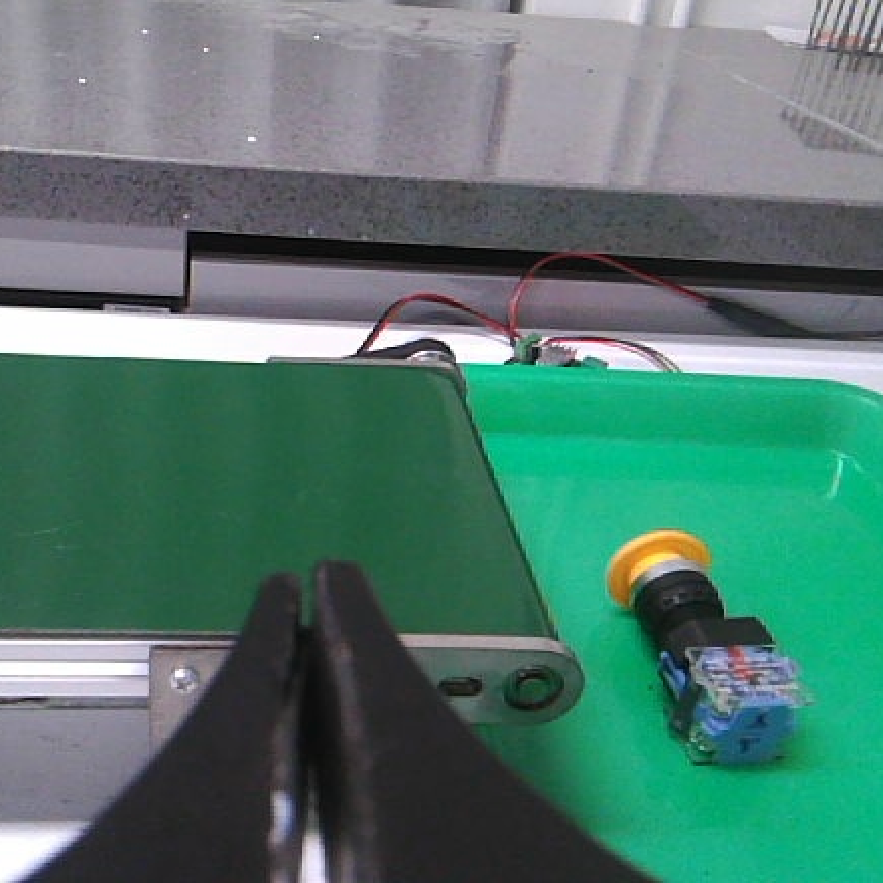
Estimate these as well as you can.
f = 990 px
**How much further along its pointing direction must the tool tip go to reach the level of the button near (702, 646)?
A) 52 millimetres
B) 29 millimetres
C) 173 millimetres
D) 95 millimetres**
C)

**how far forward along the gripper's axis is the green tray near (873, 498) relative to the finger tips
A) 305 millimetres
B) 556 millimetres**
A)

**Align with the button near (702, 646): left or right?
A) right
B) left**
A)

**Does reaching the green tray near (873, 498) mean moving the hand left or right?
A) right
B) left**
A)

